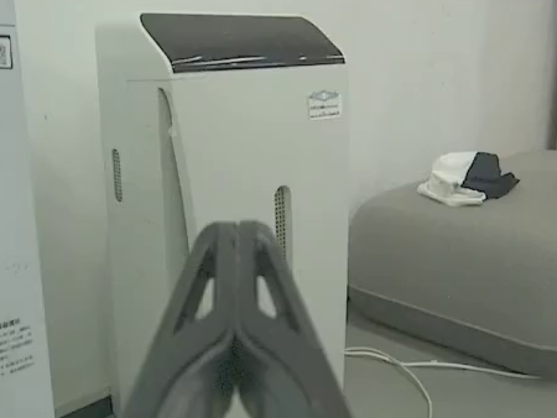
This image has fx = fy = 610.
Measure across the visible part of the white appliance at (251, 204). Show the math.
Physical size ≈ 38.2 cm
Opposite edges: (108, 212), (348, 200)
Apparent size = sqrt((348 - 108)^2 + (212 - 200)^2) = 240 px
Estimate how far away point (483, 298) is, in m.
1.30
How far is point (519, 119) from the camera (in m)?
2.00
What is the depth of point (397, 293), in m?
1.46
